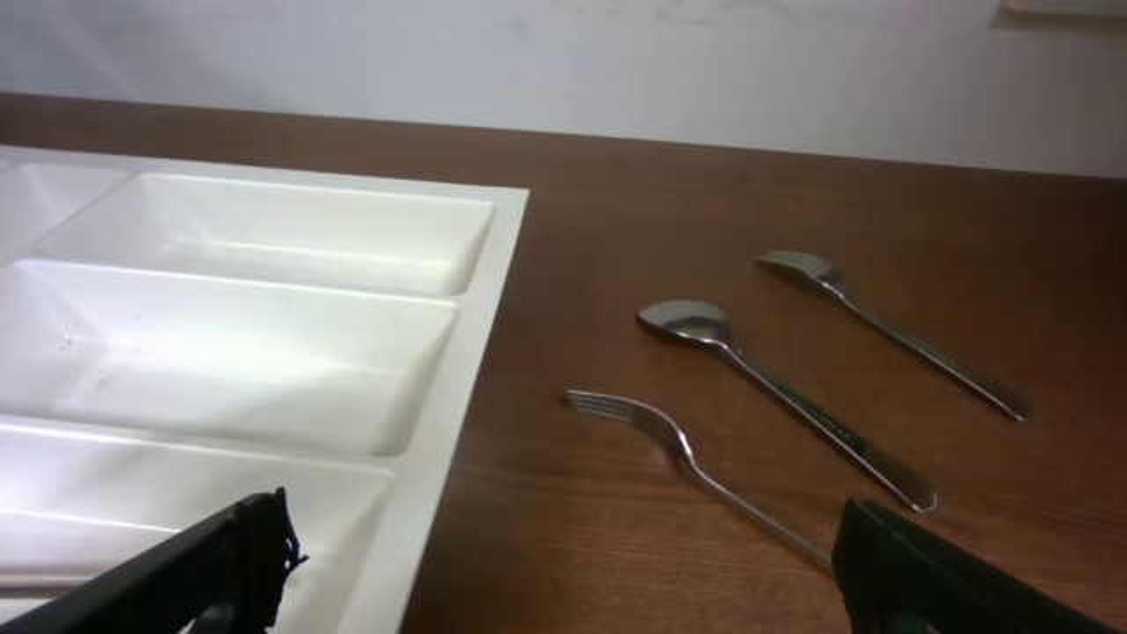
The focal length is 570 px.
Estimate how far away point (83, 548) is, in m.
0.238
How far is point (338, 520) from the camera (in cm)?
23.2
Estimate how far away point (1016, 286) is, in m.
0.414
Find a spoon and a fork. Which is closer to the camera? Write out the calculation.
Spoon: pixel (687, 319), depth ≈ 35.4 cm
Fork: pixel (803, 266), depth ≈ 40.3 cm
Depths: 35.4 < 40.3
Answer: spoon
